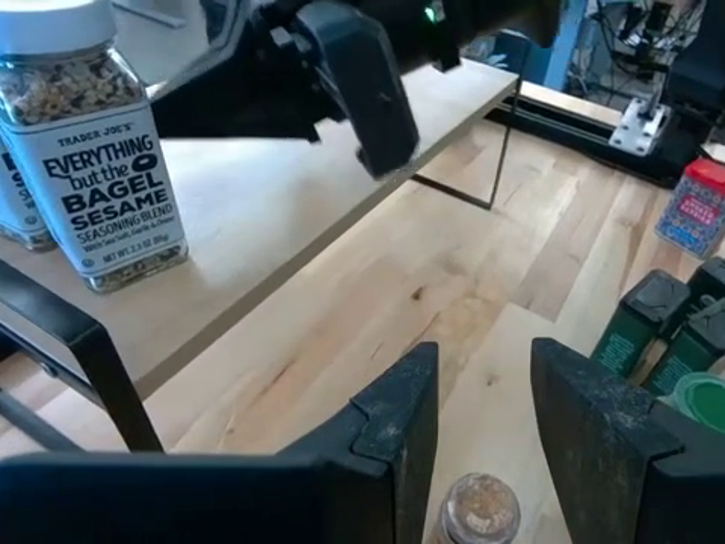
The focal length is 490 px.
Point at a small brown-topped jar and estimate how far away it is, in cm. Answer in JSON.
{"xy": [476, 506], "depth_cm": 24.5}
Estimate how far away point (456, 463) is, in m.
0.321
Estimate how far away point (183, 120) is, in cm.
20.8
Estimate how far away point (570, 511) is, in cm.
8.3
